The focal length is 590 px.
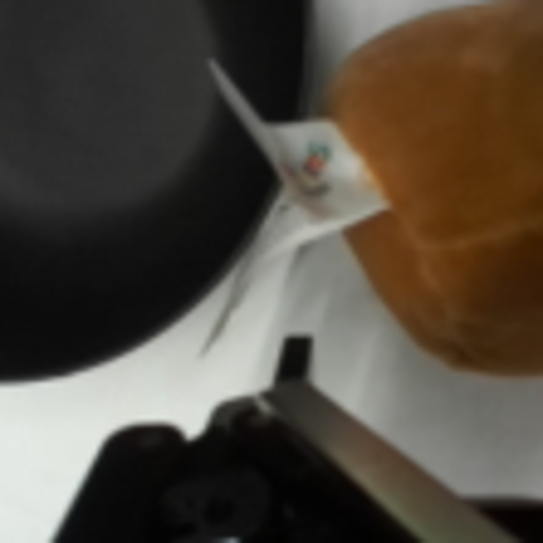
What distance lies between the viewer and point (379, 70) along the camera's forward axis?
129 millimetres

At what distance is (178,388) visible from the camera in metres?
0.227

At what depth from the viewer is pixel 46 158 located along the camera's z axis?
0.713ft

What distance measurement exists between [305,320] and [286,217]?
96 mm

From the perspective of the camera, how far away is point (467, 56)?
0.387 ft

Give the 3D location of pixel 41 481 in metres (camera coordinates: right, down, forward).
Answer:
(-0.088, 0.082, 0.246)

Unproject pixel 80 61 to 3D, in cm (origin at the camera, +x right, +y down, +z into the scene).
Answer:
(-6.3, -7.1, 20.9)

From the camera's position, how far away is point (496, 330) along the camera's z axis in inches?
4.64

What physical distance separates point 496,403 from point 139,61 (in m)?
0.171

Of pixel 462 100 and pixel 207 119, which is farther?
pixel 207 119

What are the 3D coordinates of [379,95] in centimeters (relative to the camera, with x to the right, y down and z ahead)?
(2.3, -3.8, 12.6)

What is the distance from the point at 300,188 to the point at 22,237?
0.132 metres

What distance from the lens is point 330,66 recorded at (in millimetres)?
192

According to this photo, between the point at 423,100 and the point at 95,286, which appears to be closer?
the point at 423,100

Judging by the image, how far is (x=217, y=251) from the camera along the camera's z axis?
169 mm

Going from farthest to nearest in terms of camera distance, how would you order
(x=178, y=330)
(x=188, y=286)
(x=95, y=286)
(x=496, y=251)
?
(x=178, y=330)
(x=95, y=286)
(x=188, y=286)
(x=496, y=251)

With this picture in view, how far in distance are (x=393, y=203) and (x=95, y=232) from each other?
125 mm

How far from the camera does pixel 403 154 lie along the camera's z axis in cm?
12.0

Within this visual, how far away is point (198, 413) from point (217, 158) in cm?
9.5

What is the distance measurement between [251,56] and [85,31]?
0.203 feet

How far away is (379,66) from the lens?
0.130 metres

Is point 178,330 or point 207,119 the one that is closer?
point 207,119

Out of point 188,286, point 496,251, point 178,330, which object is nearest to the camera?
point 496,251
